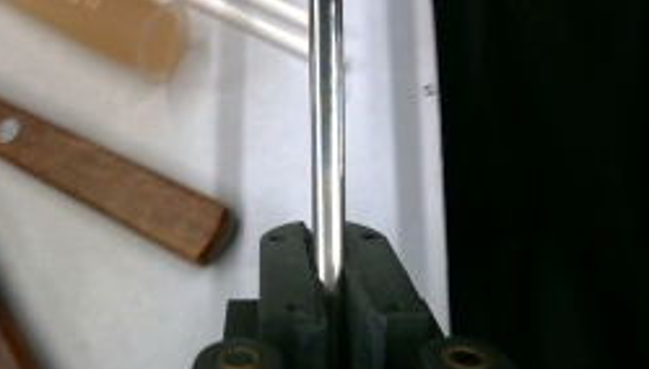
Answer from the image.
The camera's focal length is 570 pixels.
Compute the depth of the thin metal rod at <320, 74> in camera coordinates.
around 4 inches
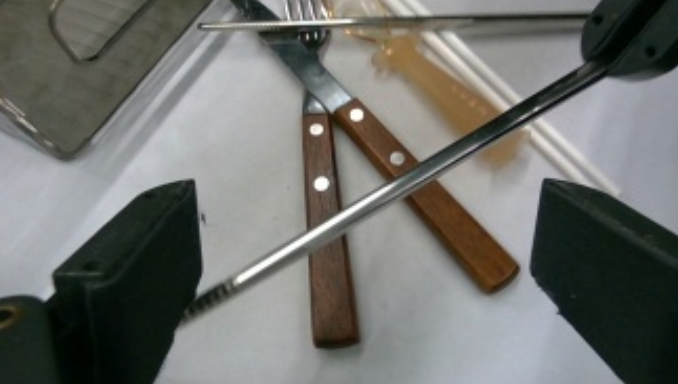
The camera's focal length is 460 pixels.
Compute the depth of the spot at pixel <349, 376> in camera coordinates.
around 6 inches
